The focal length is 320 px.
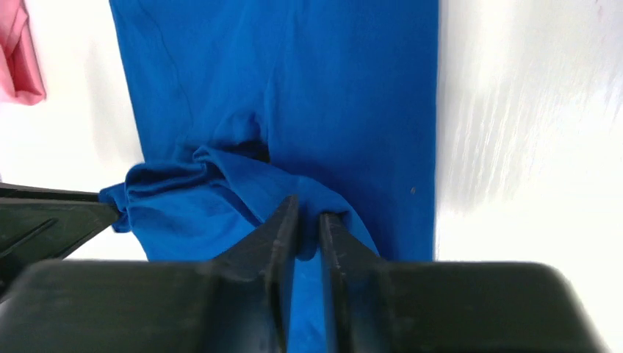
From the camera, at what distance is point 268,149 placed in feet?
0.632

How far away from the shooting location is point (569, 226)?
0.140 metres

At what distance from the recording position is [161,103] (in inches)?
9.57

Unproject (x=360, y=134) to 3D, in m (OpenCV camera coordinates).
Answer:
(0.024, -0.022, 0.164)

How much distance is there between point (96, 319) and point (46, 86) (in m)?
0.437

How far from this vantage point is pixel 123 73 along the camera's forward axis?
0.899ft

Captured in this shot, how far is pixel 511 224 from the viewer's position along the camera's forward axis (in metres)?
0.152

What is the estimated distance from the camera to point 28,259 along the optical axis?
0.202m

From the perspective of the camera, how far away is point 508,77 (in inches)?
5.42

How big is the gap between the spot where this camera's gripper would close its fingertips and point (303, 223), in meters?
0.006

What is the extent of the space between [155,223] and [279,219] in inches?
5.84

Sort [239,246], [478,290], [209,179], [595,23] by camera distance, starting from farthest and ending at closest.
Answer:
[209,179] > [595,23] > [239,246] > [478,290]

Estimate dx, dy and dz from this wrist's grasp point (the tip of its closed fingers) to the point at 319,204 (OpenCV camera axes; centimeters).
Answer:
(0.6, -0.4, 0.3)

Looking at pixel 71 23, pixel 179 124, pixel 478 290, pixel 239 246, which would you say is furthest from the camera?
pixel 71 23

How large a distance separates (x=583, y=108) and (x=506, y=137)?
0.029 metres

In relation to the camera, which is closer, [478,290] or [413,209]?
[478,290]

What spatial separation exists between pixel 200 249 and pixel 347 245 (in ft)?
0.571

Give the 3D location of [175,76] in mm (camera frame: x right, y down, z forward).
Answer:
(-99, -73, 227)

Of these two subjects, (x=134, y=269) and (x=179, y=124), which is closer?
(x=134, y=269)

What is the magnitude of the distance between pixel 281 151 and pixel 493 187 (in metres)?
0.112

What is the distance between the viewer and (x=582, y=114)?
128mm

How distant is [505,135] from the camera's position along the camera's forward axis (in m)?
0.144

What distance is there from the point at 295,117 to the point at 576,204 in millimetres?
138

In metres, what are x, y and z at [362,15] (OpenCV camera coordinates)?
(0.023, -0.077, 0.150)

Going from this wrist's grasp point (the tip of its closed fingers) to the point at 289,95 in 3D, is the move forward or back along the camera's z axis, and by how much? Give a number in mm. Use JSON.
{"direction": "forward", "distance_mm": 25}

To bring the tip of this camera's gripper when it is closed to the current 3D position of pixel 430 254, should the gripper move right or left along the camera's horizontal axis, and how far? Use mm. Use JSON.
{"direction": "right", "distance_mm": 66}

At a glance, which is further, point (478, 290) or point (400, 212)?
point (400, 212)
